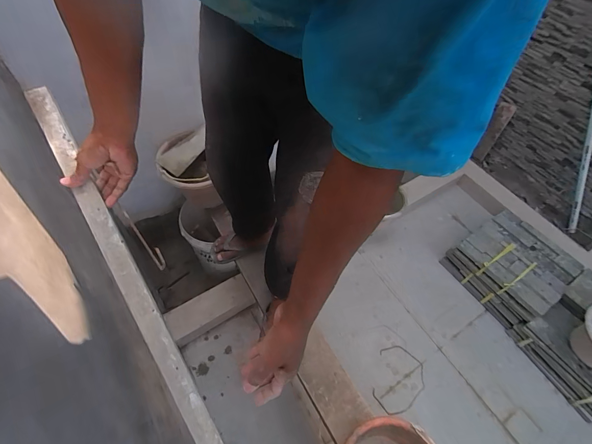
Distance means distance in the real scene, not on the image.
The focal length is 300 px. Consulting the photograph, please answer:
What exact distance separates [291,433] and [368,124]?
1.179 meters

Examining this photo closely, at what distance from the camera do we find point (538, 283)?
118.4 cm

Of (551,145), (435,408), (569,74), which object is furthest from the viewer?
(551,145)

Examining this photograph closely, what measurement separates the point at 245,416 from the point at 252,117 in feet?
3.385

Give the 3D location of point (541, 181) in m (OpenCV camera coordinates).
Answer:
(1.367, -0.223, 1.690)

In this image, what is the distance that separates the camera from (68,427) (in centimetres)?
32.8

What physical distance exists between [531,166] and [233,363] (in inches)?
73.69

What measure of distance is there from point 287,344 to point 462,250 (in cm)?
119.1

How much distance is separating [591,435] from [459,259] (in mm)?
742

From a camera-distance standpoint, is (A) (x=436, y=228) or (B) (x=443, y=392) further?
(A) (x=436, y=228)

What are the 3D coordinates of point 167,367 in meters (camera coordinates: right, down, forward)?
(-0.196, 0.221, 0.461)

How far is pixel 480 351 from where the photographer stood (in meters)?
1.224

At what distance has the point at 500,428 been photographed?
1117mm

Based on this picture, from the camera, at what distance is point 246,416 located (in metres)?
1.085

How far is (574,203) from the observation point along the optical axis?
156.3cm

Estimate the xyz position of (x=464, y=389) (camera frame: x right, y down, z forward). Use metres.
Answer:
(0.660, 0.656, 1.189)

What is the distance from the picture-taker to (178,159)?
1.013m

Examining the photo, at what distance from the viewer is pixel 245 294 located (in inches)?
50.36

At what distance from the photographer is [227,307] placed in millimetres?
1272

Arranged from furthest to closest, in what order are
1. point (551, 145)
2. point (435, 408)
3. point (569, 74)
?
point (551, 145), point (569, 74), point (435, 408)

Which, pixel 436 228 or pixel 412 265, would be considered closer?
pixel 412 265

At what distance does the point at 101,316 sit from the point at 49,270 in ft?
0.505

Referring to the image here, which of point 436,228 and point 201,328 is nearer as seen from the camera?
point 201,328
